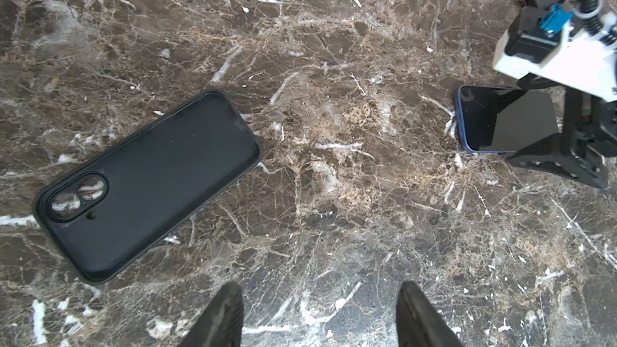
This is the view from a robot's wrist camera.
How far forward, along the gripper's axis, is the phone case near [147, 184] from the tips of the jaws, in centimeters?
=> The phone case near [147, 184]: 12.8 cm.
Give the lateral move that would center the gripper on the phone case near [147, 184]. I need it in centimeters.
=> 13.0 cm to the left or so.
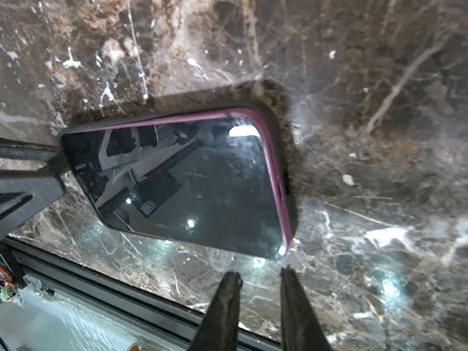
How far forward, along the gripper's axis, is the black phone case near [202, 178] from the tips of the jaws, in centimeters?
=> The black phone case near [202, 178]: 4.0 cm.
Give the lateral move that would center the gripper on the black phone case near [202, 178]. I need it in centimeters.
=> 2.7 cm to the left or so.
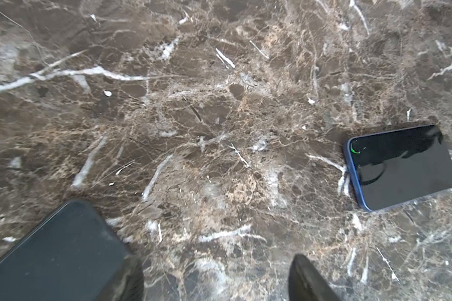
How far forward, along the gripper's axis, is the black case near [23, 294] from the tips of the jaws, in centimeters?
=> The black case near [23, 294]: 5.1 cm.
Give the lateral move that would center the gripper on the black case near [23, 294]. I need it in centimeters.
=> 12.7 cm to the left or so.
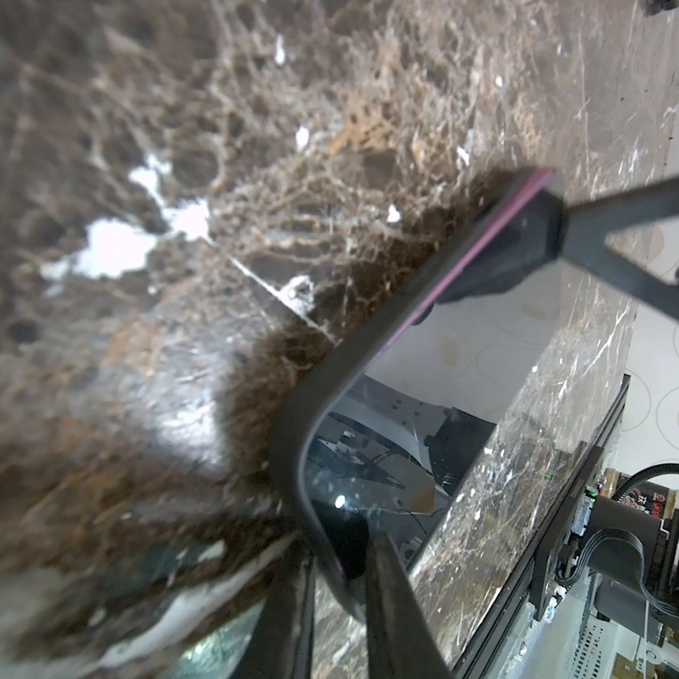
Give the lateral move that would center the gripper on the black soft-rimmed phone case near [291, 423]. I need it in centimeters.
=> 0.8 cm to the left or so.
